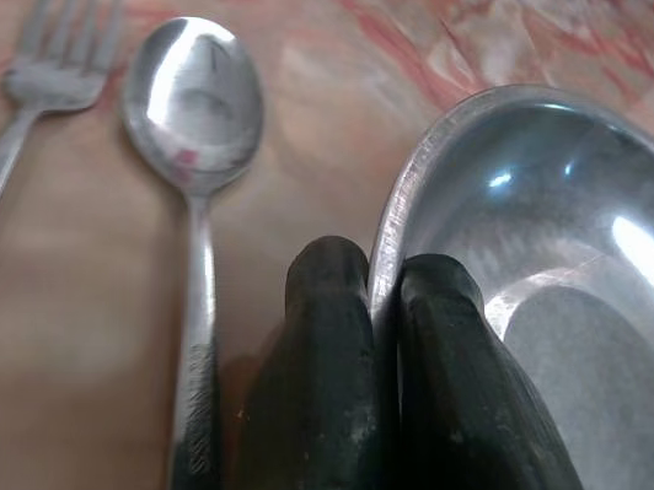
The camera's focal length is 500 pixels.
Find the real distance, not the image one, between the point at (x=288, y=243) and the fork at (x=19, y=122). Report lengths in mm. 73 millimeters.
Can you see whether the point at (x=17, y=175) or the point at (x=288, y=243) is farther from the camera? The point at (x=288, y=243).
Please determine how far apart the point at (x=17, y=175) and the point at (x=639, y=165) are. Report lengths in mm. 182 millimeters.
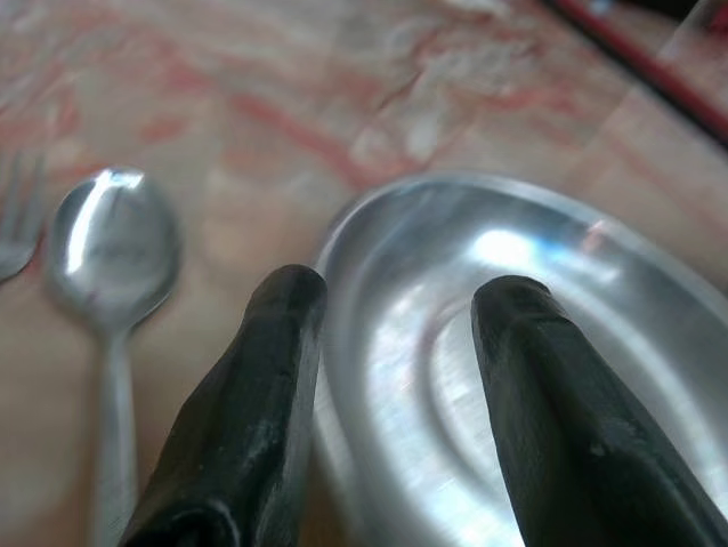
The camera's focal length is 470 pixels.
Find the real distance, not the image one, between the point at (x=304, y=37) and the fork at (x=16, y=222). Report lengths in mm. 263 millimeters.
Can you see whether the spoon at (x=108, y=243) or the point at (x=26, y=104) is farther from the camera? The point at (x=26, y=104).
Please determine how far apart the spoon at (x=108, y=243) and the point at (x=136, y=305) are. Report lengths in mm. 28 millimeters.
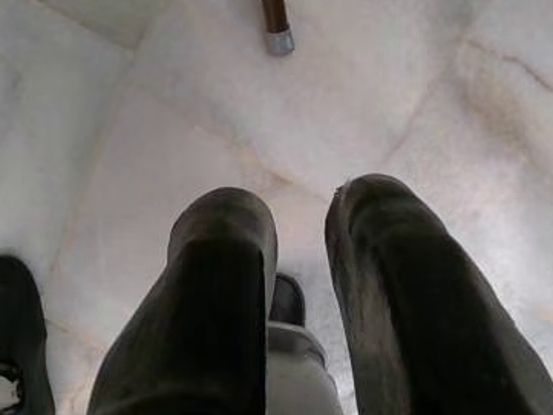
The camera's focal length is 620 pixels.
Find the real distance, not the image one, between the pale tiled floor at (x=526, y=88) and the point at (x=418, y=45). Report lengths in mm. 118 millimeters.
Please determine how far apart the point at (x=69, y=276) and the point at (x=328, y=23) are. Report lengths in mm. 379 millimeters.
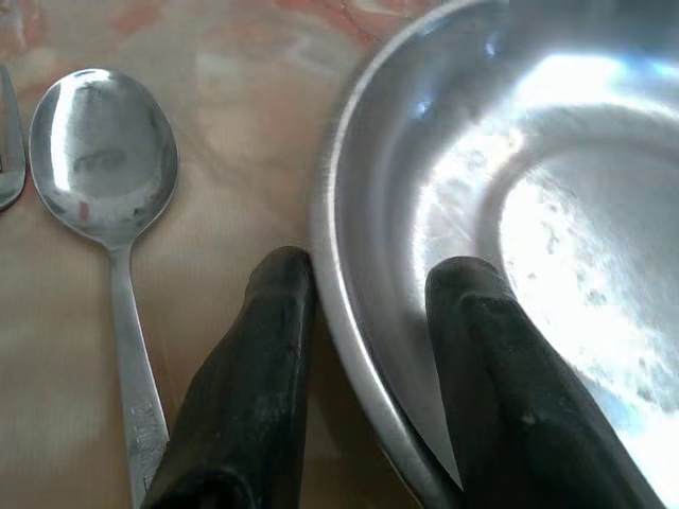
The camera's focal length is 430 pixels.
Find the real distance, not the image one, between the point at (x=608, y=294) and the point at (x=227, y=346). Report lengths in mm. 104 millimeters.
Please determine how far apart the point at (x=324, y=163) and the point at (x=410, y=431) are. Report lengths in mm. 56 millimeters.
